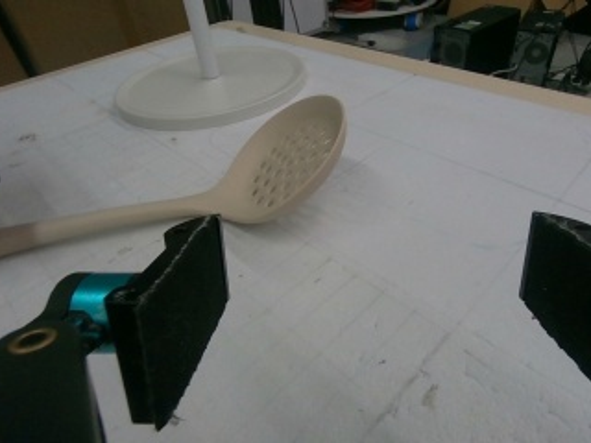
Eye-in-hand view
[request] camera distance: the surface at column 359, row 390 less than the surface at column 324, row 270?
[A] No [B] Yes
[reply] [B] Yes
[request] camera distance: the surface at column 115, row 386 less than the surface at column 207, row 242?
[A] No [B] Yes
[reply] [A] No
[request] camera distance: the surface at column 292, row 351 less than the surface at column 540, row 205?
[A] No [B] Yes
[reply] [B] Yes
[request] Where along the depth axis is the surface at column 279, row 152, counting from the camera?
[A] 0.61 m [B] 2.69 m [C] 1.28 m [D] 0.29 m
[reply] [D] 0.29 m
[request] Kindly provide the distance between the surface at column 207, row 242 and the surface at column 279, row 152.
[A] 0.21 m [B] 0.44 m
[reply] [A] 0.21 m
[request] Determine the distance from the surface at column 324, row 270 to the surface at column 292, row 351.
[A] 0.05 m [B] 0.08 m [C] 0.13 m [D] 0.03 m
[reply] [A] 0.05 m
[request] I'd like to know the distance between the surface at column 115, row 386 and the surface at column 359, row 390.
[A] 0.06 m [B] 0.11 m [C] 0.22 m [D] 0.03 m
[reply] [B] 0.11 m
